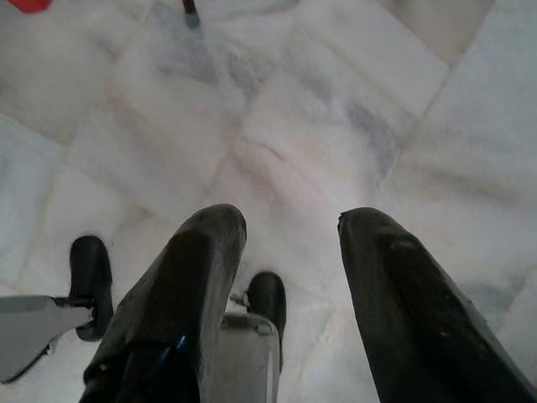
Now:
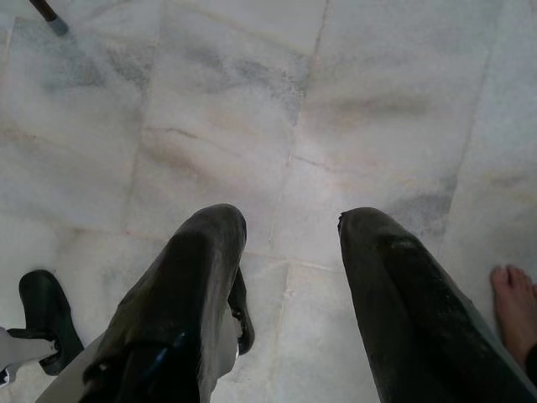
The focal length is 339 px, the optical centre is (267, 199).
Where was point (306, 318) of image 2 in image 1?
[334, 367]
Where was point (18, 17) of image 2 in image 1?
[158, 1]
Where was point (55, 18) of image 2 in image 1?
[193, 11]
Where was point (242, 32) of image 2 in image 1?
[360, 75]
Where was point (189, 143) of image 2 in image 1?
[276, 164]
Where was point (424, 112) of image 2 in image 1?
[512, 205]
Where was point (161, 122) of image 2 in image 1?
[257, 135]
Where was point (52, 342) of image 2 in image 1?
[90, 310]
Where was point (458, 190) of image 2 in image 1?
[523, 292]
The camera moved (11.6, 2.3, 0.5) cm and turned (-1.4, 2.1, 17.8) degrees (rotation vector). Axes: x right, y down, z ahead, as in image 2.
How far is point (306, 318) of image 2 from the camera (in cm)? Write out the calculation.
Match in image 1: (334, 367)
Lens distortion: small
Corrected for the turn = (334, 367) rotated by (1.4, -2.1, -17.8) degrees = (367, 330)
Disparity in x = 367 − 306 = 61 px
Pixels from centre = 367 − 267 = 100 px
Depth = (focal length × move right − pixels from centre × move ahead) / disparity = (339 × 11.6 − 100 × 0.5) / 61 = (3932.4 − 50) / 61 = 3882.4 / 61 = 63.6 cm
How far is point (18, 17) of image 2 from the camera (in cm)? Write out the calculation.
Match in image 1: (158, 1)
Lens distortion: small
Corrected for the turn = (158, 1) rotated by (1.4, -2.1, -17.8) degrees = (84, 33)
Disparity in x = 84 − 18 = 66 px
Pixels from centre = 84 − 267 = -183 px
Depth = (focal length × move right − pixels from centre × move ahead) / disparity = (339 × 11.6 − (-183) × 0.5) / 66 = (3932.4 − (-91.5)) / 66 = 4023.9 / 66 = 61.0 cm
